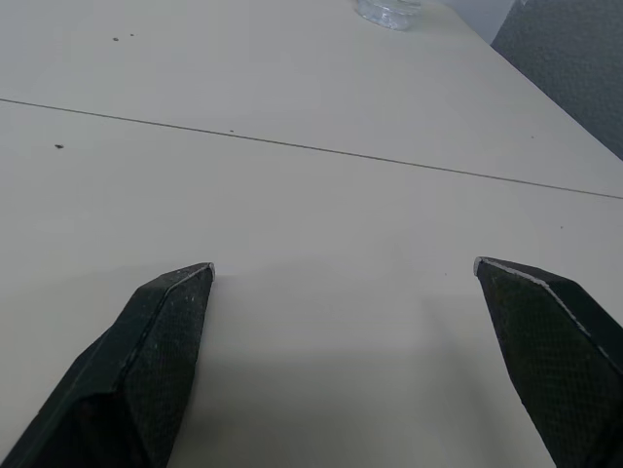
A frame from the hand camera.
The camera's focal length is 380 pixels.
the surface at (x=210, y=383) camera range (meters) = 0.097
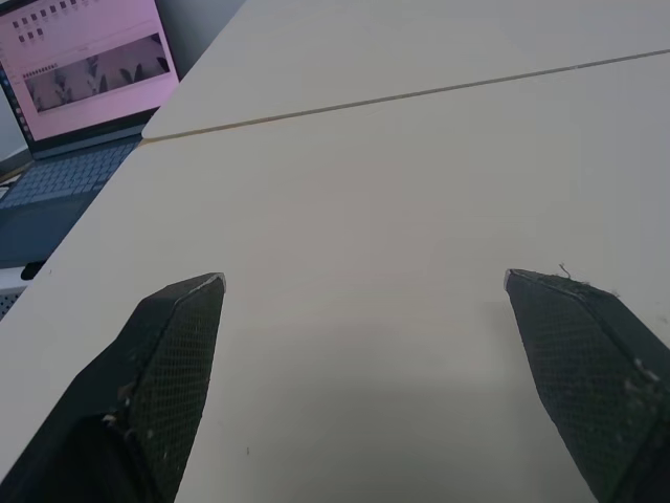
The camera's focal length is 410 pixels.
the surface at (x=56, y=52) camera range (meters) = 0.672
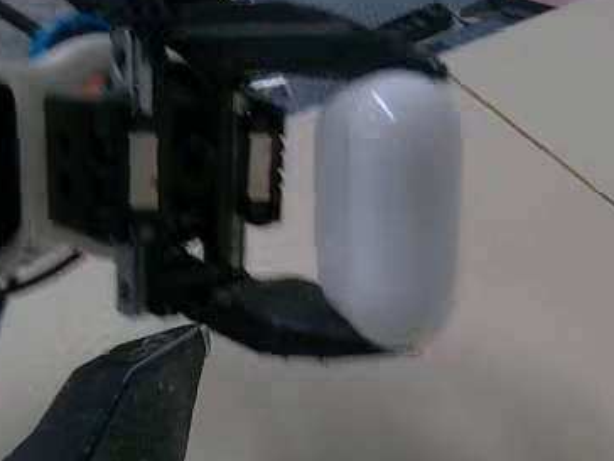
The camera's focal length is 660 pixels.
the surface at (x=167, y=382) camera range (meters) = 0.087
